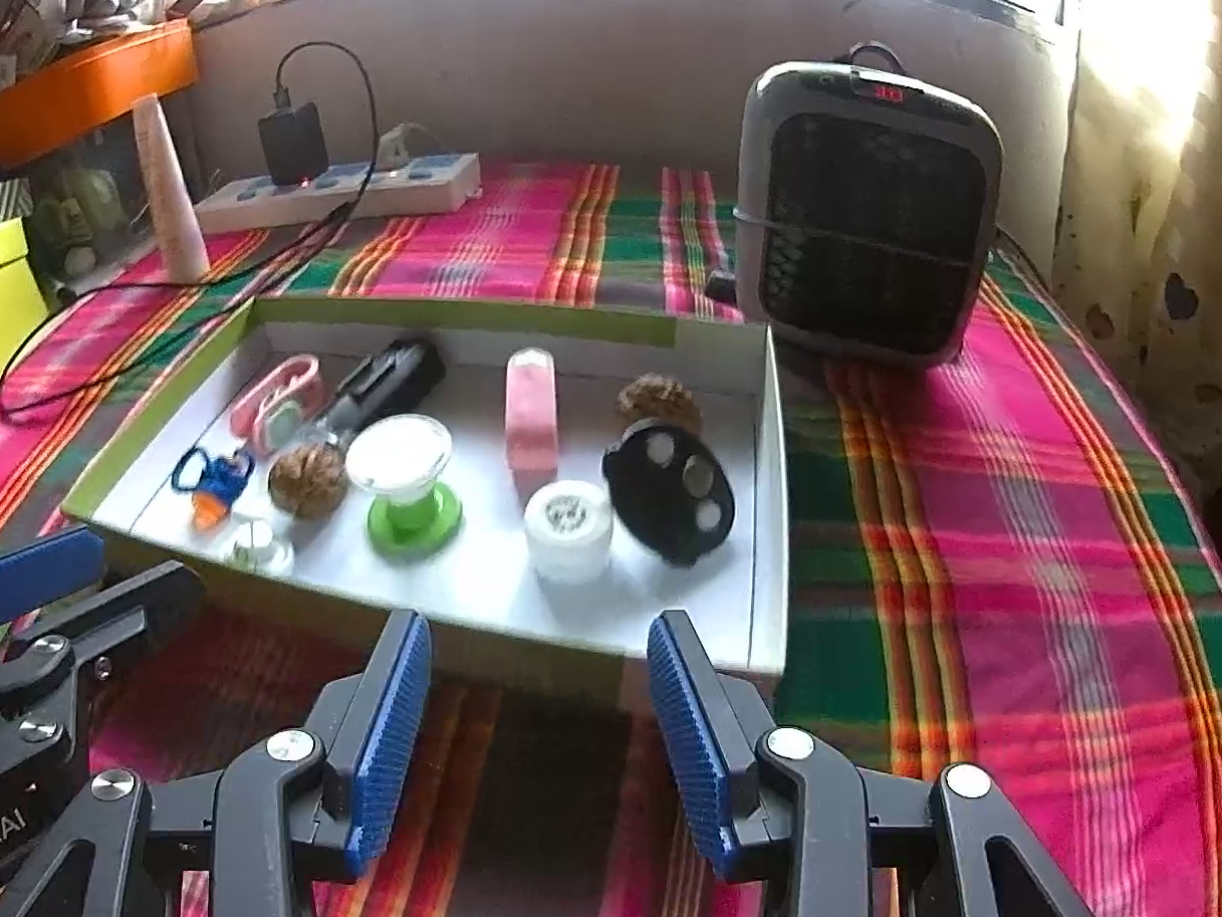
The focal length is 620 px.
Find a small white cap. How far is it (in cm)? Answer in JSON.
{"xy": [567, 519], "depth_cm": 18.5}
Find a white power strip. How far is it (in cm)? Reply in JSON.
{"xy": [434, 184], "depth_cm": 40.9}
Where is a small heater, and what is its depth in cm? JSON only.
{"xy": [869, 180], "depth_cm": 20.1}
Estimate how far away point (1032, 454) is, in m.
0.213
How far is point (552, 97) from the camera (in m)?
0.502
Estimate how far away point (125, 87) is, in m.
0.386
